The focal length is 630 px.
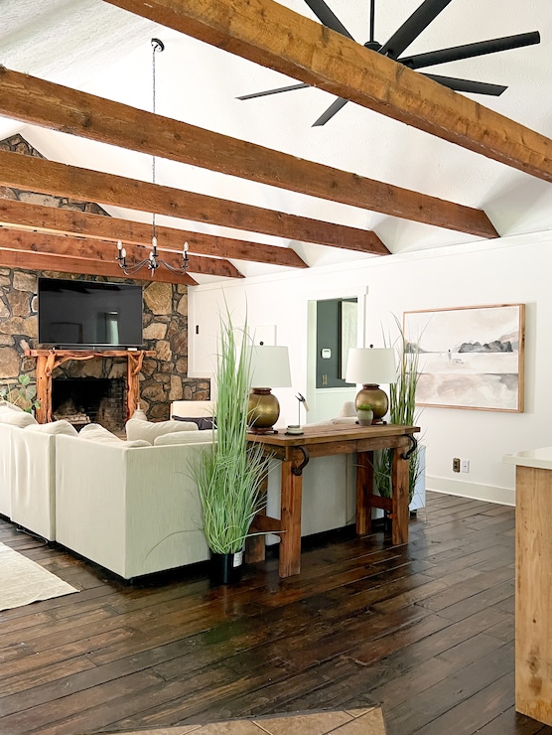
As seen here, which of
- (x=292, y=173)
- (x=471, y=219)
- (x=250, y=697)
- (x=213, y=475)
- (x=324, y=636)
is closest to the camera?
(x=250, y=697)

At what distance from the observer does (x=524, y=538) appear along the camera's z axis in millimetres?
2320

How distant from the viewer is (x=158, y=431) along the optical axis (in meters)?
4.10

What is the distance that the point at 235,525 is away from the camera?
3591 millimetres

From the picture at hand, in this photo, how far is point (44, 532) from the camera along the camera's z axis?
4.23 m

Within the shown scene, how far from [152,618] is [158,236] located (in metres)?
4.59

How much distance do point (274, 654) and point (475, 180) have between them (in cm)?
430

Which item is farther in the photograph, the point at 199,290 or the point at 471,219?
the point at 199,290

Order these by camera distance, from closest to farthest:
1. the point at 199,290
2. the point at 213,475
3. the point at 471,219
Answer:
the point at 213,475
the point at 471,219
the point at 199,290

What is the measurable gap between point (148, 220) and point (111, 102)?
15.9ft

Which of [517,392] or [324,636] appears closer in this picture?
[324,636]

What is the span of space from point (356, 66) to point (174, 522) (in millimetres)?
2533

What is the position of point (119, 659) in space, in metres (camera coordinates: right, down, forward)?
(-0.65, 1.22, 2.64)

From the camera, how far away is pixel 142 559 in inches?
137

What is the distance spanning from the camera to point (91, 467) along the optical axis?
3696 millimetres

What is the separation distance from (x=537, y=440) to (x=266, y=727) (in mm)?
4032

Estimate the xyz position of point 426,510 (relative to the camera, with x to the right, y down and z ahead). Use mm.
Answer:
(1294, 1226, 5449)

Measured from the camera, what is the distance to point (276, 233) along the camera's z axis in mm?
5946

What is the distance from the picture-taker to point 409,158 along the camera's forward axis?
213 inches

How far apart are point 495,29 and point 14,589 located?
171 inches

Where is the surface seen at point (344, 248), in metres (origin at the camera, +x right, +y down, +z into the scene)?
(0.70, -1.22, 6.53)

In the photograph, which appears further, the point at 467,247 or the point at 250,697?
the point at 467,247

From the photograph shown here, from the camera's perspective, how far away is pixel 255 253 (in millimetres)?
7340
